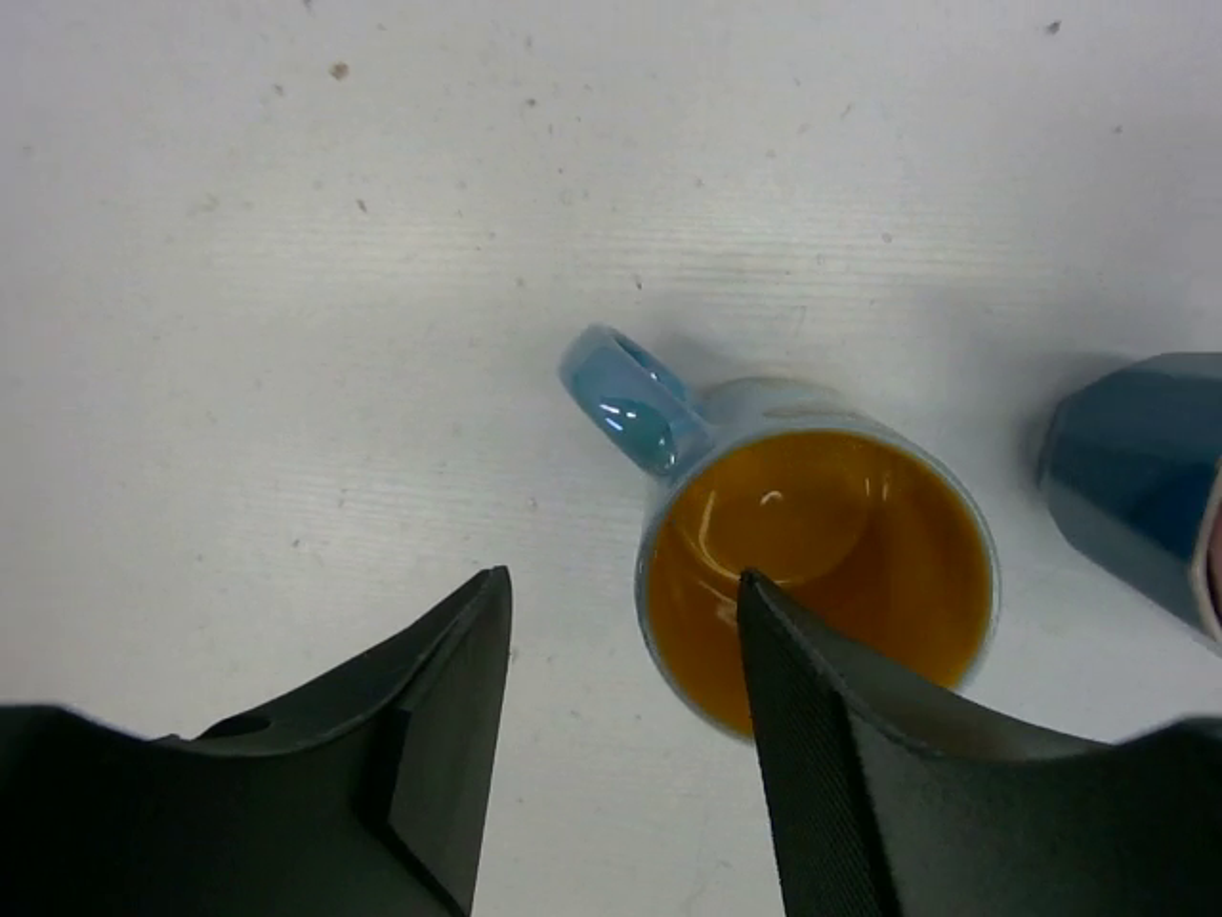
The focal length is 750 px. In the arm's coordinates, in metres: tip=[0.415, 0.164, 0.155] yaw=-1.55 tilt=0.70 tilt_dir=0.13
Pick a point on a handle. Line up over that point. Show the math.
Handle: at (634, 400)
Spot straight below the gripper: (657, 452)
Error right in the picture ~ 0.001 m
Error up in the picture ~ 0.029 m
Picture right, in the arm's axes = (cos(yaw), sin(yaw)) = (cos(-1.55), sin(-1.55)) = (0.021, -1.000)
Picture up, in the arm's axes = (-sin(yaw), cos(yaw)) = (1.000, 0.021)
Move = error right * picture right + error up * picture up = 0.001 * (0.021, -1.000) + 0.029 * (1.000, 0.021) = (0.029, 0.000) m
Target = tip + move = (0.415, 0.164) + (0.029, 0.000) = (0.444, 0.164) m
Distance to move = sqrt(0.029**2 + 0.000**2) = 0.029 m
Lined up before moving (within 0.02 m)? 0.029 >= 0.02, so no
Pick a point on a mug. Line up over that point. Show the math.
Mug: at (778, 482)
Spot straight below the gripper: (657, 452)
Error right in the picture ~ 0.045 m
Error up in the picture ~ -0.009 m
Picture right, in the arm's axes = (cos(yaw), sin(yaw)) = (cos(-1.55), sin(-1.55)) = (0.021, -1.000)
Picture up, in the arm's axes = (-sin(yaw), cos(yaw)) = (1.000, 0.021)
Move = error right * picture right + error up * picture up = 0.045 * (0.021, -1.000) + (-0.009) * (1.000, 0.021) = (-0.008, -0.045) m
Target = tip + move = (0.415, 0.164) + (-0.008, -0.045) = (0.407, 0.119) m
Distance to move = sqrt((-0.008)**2 + (-0.045)**2) = 0.046 m
Lined up before moving (within 0.02 m)? 0.046 >= 0.02, so no
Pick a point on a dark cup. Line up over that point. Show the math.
Dark cup: at (1131, 482)
Spot straight below the gripper: (657, 452)
Error right in the picture ~ 0.132 m
Error up in the picture ~ 0.005 m (measured in the arm's xy plane; from this camera angle, the point appears below the landing spot)
Picture right, in the arm's axes = (cos(yaw), sin(yaw)) = (cos(-1.55), sin(-1.55)) = (0.021, -1.000)
Picture up, in the arm's axes = (-sin(yaw), cos(yaw)) = (1.000, 0.021)
Move = error right * picture right + error up * picture up = 0.132 * (0.021, -1.000) + 0.005 * (1.000, 0.021) = (0.008, -0.132) m
Target = tip + move = (0.415, 0.164) + (0.008, -0.132) = (0.423, 0.032) m
Distance to move = sqrt(0.008**2 + (-0.132)**2) = 0.132 m
Lined up before moving (within 0.02 m)? 0.132 >= 0.02, so no
